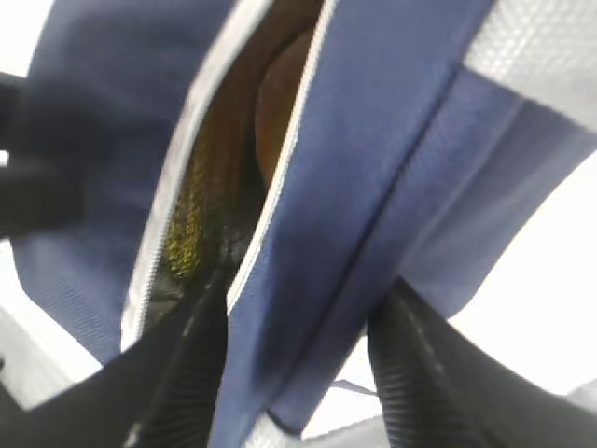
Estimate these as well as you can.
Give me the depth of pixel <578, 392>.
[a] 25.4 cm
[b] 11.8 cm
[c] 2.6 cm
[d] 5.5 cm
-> [a]
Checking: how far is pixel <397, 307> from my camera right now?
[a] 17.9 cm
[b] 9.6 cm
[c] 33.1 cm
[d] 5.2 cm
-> [b]
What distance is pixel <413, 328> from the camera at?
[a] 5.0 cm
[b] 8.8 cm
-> [b]
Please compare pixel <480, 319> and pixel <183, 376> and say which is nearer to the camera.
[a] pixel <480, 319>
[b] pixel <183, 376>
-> [b]
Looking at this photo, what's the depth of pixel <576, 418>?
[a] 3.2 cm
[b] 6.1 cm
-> [b]
